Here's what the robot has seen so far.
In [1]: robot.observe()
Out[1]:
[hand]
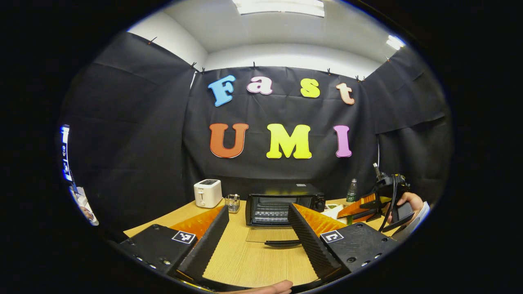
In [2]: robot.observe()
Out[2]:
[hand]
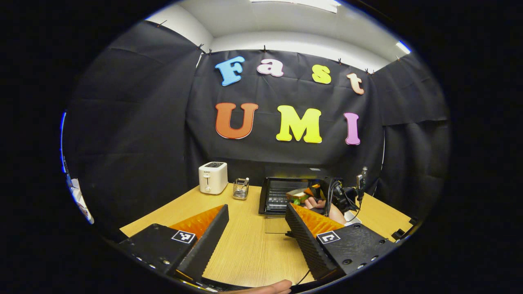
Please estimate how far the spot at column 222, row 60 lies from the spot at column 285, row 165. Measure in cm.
roughly 114.5 cm

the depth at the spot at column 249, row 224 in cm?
roughly 39.1 cm

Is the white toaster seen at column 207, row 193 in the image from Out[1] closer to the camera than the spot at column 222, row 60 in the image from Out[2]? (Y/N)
Y

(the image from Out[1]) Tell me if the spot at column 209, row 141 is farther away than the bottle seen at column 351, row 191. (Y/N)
Y

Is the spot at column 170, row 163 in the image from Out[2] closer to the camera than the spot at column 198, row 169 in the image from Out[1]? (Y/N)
Y

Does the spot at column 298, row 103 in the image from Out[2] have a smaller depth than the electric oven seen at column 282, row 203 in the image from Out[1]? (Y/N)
N

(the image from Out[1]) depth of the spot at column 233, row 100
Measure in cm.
roughly 100.8 cm

